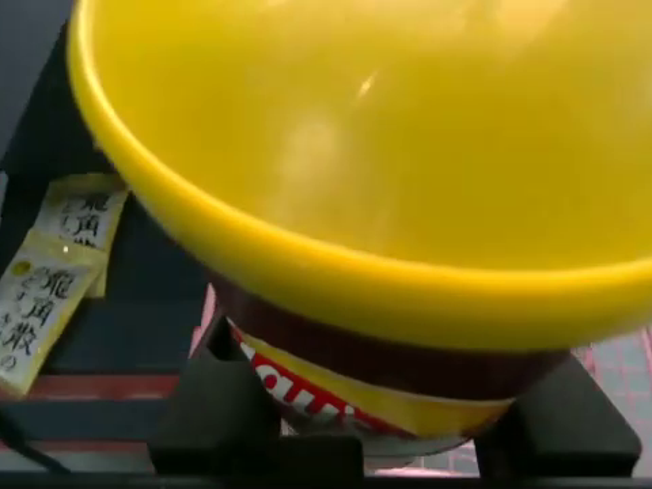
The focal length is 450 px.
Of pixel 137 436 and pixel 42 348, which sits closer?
pixel 42 348

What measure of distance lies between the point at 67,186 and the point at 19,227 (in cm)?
8.7

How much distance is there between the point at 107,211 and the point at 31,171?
0.157 metres

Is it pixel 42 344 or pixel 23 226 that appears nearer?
pixel 42 344

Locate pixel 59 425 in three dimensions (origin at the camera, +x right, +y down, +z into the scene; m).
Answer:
(-0.545, 0.372, 0.914)

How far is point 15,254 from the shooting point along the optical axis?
2.002 feet

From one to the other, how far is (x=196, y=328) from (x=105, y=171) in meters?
0.296

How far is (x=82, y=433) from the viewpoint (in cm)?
90.8

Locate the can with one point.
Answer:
(371, 360)

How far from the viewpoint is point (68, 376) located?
0.541 meters

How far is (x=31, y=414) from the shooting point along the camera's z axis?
92.4cm

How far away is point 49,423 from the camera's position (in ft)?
3.011

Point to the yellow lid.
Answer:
(413, 162)

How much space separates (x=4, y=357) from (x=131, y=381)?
0.495 feet

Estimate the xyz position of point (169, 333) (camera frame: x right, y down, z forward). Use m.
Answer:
(-0.193, 0.111, 0.552)

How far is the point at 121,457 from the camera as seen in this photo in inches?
35.75

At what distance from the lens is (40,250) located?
603 millimetres

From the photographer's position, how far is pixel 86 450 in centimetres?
91.5
